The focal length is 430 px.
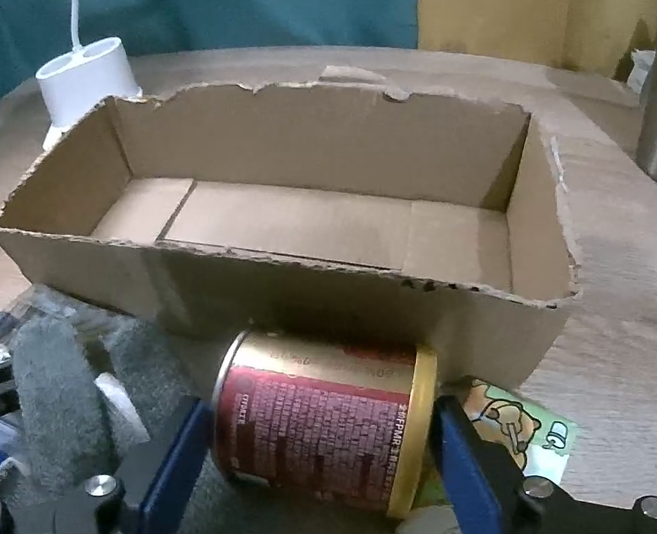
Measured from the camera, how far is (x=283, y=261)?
4.88 inches

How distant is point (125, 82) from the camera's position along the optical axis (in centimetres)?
35.0

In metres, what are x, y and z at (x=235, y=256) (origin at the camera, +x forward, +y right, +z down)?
(0.127, -0.028, -0.003)

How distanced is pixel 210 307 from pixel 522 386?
5.28 inches

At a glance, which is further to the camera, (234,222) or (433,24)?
(433,24)

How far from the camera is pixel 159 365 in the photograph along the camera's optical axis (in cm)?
14.1

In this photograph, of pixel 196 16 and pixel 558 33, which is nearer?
pixel 558 33

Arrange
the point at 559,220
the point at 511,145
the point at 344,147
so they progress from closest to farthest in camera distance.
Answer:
the point at 559,220 < the point at 511,145 < the point at 344,147

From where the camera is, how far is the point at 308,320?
145mm

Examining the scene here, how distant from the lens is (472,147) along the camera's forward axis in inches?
8.16

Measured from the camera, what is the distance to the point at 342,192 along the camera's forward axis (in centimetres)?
25.0

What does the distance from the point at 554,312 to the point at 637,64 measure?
44.1 centimetres

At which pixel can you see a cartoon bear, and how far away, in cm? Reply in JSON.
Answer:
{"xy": [517, 426], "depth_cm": 13.1}

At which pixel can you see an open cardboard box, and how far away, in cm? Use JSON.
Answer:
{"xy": [255, 294], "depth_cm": 14.2}

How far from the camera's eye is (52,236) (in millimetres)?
149

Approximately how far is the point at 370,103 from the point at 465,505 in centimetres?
18.5

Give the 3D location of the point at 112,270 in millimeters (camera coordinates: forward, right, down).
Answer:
(155, -86, 1)

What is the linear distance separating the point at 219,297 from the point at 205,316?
2.1 cm

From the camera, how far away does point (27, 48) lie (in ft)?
1.561

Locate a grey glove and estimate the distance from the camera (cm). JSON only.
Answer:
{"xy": [62, 391], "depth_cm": 11.9}
